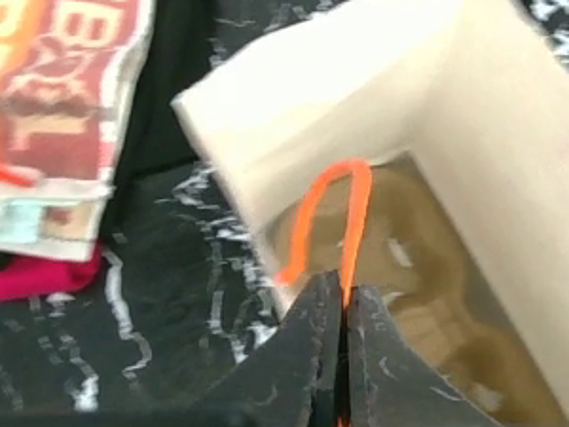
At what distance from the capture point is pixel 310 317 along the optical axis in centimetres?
11.7

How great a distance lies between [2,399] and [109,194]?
150mm

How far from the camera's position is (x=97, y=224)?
0.483m

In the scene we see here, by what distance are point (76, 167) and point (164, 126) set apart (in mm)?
62

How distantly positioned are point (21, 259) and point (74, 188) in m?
0.055

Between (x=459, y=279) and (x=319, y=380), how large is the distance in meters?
0.342

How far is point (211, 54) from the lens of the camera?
522 mm

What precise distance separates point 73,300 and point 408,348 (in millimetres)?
431

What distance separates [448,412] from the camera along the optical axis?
0.081 m

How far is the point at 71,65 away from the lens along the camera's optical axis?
0.464 metres

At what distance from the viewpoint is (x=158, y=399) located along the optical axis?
0.486 meters

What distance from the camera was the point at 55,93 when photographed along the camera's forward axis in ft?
1.503

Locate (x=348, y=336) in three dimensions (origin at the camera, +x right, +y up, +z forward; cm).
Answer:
(1.0, -1.9, 11.2)

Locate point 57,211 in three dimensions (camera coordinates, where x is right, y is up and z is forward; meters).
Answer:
(-0.138, 0.001, 0.471)

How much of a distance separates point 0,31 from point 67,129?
85 millimetres

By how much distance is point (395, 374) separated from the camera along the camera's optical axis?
93mm

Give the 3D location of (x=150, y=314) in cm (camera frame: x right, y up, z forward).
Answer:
(-8.6, -6.6, 49.6)

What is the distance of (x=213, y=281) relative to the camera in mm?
496
